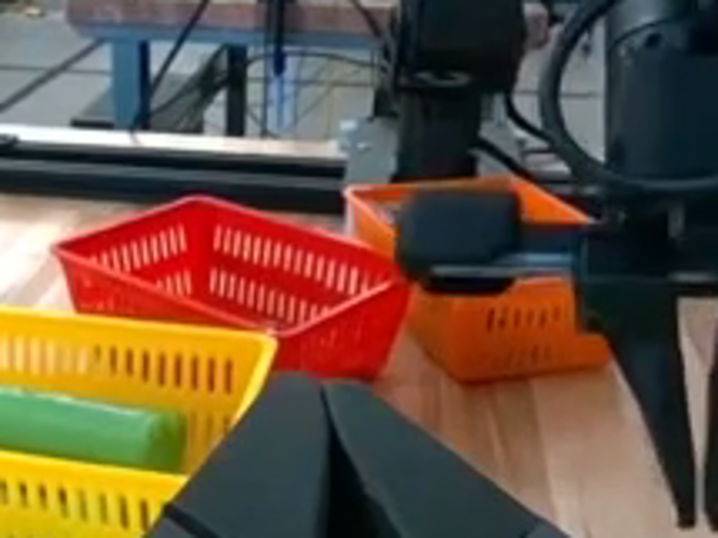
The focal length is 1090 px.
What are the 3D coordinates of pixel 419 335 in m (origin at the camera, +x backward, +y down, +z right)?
(-0.565, 0.034, 0.029)

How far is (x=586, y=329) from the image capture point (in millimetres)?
359

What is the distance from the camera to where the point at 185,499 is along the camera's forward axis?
0.08 meters

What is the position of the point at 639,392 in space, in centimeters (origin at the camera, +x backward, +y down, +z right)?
(-35.3, 3.9, 8.6)

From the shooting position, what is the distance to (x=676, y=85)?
312mm

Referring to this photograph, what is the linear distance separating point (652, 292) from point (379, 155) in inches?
18.71

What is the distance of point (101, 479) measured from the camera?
34.6 centimetres

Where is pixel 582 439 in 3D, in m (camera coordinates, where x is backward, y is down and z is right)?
(-0.496, 0.075, 0.097)

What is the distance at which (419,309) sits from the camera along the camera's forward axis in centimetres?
55.7

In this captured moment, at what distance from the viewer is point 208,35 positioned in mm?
1775

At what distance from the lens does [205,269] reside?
1.950 feet

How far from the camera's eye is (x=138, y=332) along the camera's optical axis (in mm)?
441

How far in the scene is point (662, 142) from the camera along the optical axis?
315 millimetres

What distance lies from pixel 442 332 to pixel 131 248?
16.7 centimetres
